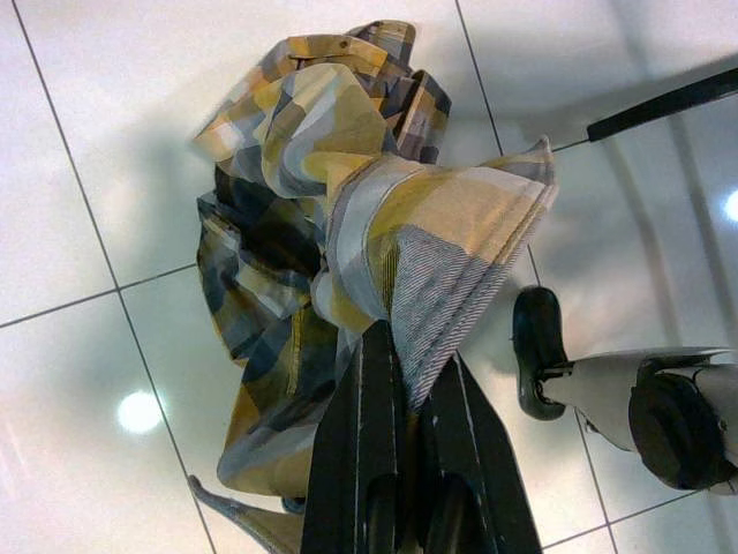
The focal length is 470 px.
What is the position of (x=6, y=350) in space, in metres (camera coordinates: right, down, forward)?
(-0.511, 0.101, 0.644)

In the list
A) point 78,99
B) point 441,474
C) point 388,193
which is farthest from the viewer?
point 78,99

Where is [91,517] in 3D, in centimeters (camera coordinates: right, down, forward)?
(-40.2, 34.1, 66.0)

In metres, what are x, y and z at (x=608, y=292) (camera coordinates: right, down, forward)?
(0.356, 0.023, 0.707)

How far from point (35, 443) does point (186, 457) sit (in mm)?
207

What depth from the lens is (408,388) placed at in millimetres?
78

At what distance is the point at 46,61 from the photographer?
2.062 ft

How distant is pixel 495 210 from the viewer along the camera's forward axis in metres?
0.084

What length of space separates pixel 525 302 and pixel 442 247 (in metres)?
0.634

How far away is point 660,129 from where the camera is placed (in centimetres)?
70.5

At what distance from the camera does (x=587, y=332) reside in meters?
0.705

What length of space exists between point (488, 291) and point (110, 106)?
71.9 cm

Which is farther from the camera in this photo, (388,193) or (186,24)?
(186,24)

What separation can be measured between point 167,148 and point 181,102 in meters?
0.067

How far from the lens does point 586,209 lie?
700mm

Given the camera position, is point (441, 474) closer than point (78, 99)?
Yes

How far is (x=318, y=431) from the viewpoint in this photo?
75mm

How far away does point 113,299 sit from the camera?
2.148 ft

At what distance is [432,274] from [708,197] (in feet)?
2.696

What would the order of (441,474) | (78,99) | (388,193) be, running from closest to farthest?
(441,474)
(388,193)
(78,99)

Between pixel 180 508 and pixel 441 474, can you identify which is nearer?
pixel 441 474

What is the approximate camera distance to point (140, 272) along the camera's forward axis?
655mm
